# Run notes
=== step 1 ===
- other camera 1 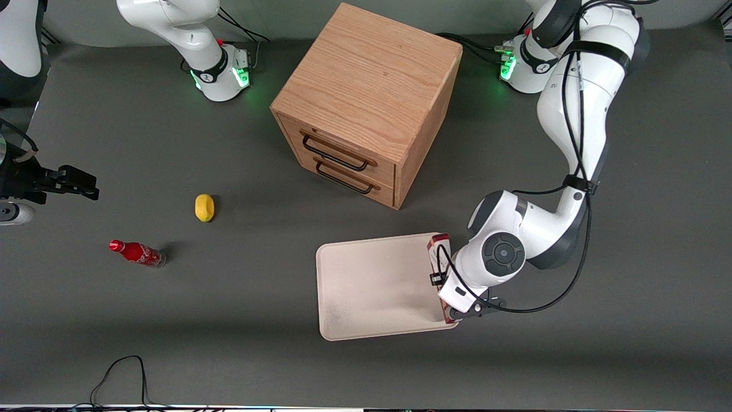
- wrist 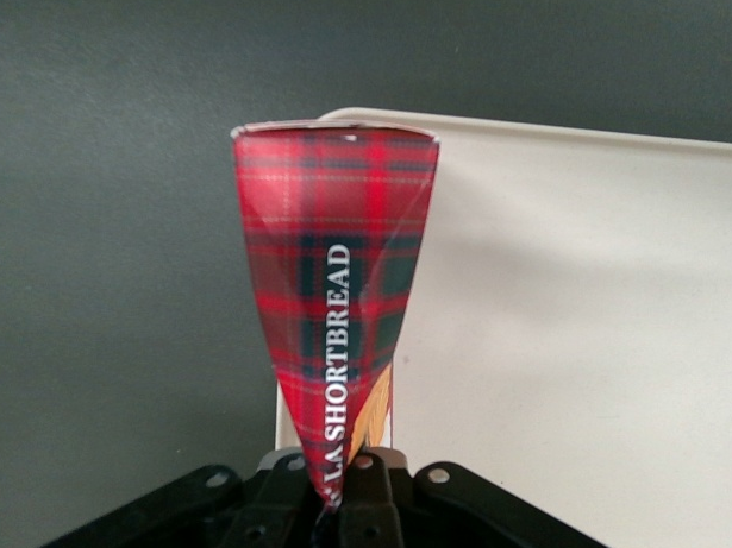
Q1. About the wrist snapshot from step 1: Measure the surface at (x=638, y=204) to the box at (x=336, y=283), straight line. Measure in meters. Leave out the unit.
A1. 0.225

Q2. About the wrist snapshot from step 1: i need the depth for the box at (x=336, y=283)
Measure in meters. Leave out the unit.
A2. 0.090

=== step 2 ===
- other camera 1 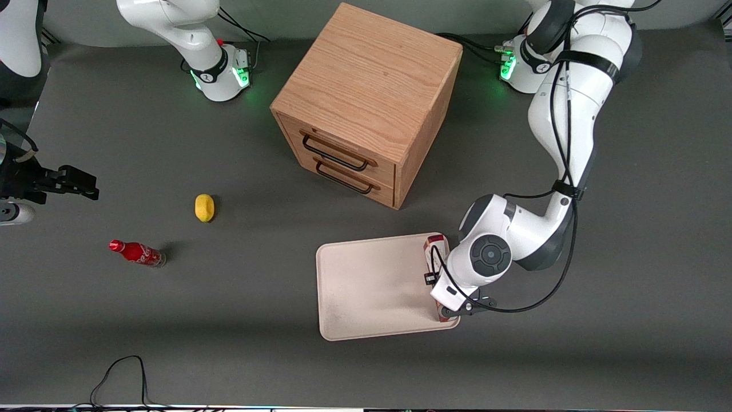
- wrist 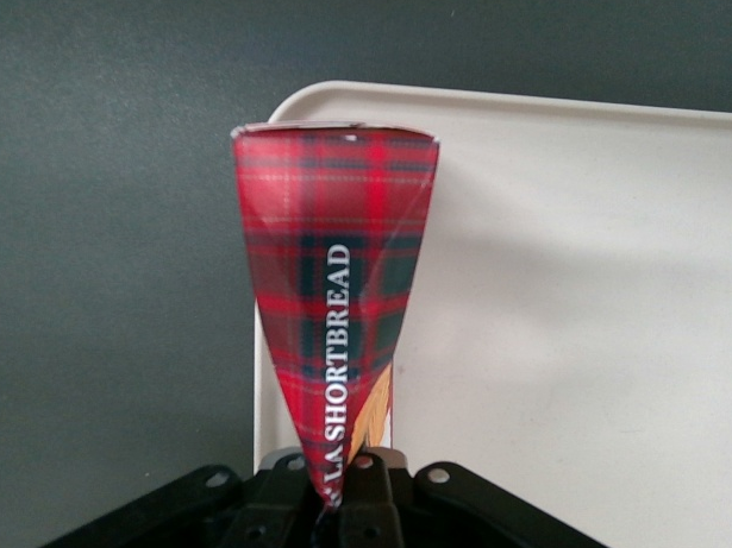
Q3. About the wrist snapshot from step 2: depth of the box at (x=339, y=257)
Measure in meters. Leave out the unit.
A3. 0.088

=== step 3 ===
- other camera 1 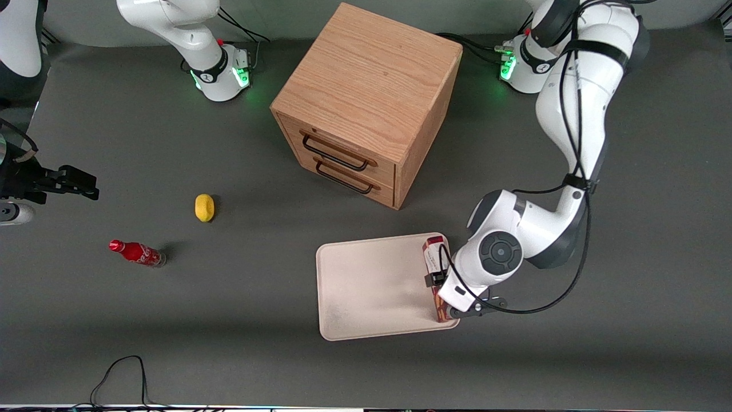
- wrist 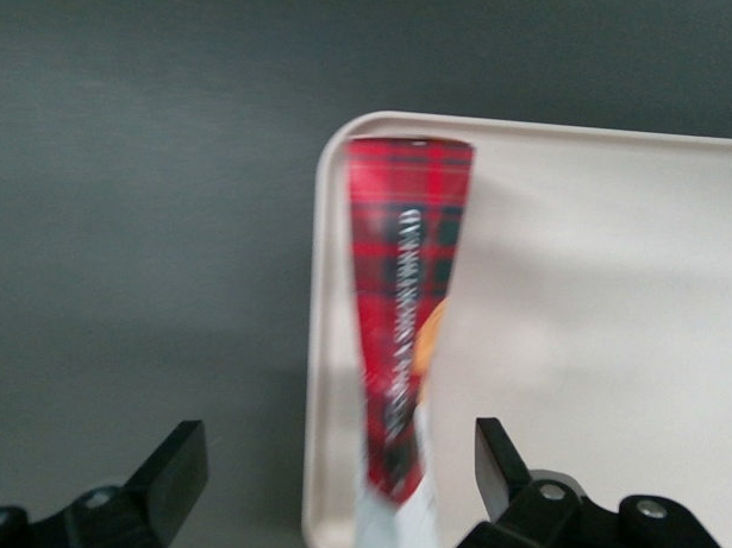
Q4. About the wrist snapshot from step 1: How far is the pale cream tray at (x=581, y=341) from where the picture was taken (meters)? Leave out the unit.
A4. 0.261

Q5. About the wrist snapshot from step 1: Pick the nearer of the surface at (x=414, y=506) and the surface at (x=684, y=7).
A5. surface at (x=414, y=506)

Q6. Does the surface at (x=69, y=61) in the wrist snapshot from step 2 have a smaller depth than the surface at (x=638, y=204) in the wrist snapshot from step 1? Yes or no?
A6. yes

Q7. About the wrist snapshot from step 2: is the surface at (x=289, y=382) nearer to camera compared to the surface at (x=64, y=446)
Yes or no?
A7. yes

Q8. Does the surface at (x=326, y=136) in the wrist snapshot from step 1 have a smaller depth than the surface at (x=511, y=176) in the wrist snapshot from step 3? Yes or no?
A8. yes

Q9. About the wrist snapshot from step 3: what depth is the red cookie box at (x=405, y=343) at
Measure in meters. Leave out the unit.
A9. 0.136

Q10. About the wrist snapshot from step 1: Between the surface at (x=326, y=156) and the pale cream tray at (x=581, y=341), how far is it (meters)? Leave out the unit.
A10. 0.227

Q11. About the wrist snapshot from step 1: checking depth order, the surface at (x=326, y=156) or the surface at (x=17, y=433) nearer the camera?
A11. surface at (x=326, y=156)

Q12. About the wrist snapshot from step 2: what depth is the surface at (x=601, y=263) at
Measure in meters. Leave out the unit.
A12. 0.222

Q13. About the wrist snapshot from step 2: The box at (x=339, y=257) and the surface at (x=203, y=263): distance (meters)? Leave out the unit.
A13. 0.144

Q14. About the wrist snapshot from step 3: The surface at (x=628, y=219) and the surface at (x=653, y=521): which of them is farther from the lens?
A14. surface at (x=628, y=219)

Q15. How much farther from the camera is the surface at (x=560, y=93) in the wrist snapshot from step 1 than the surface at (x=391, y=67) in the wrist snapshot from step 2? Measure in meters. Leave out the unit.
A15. 0.035

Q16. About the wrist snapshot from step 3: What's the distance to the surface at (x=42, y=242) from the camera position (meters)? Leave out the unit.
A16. 0.245

